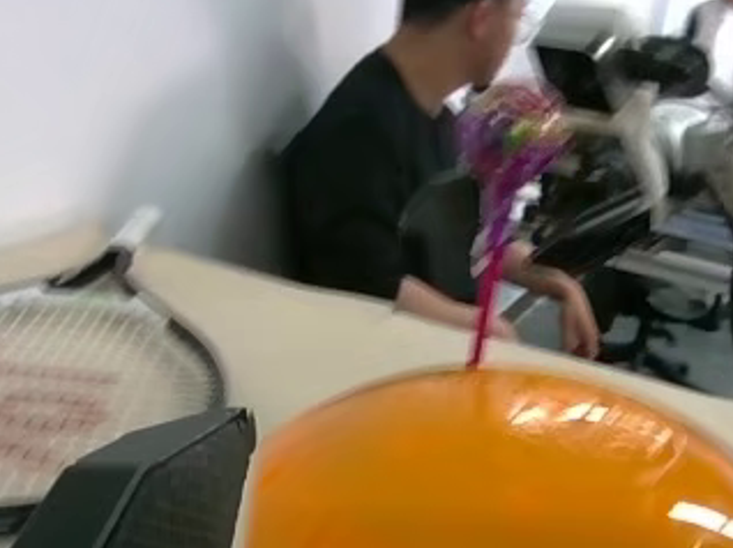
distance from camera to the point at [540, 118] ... 199 millimetres
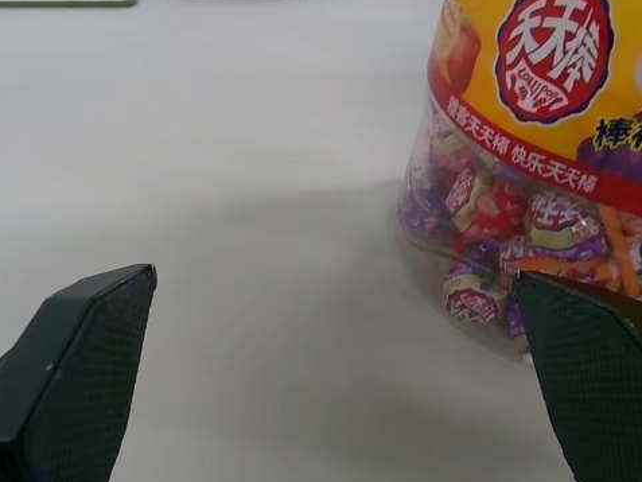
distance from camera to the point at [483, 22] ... 129 millimetres
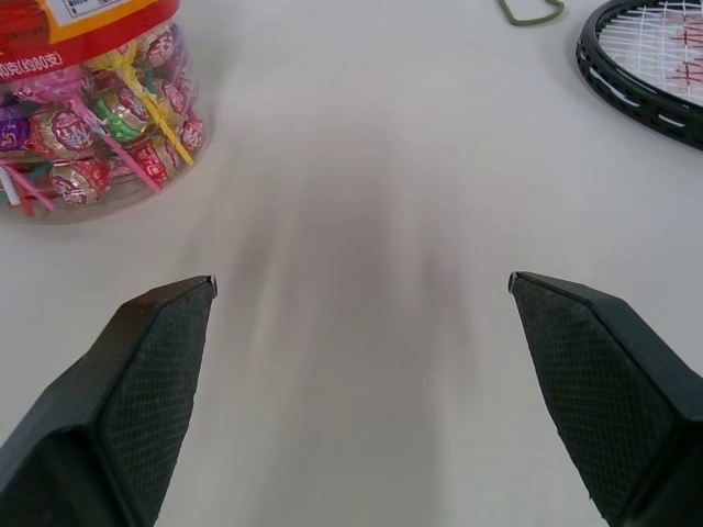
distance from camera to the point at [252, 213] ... 221 millimetres
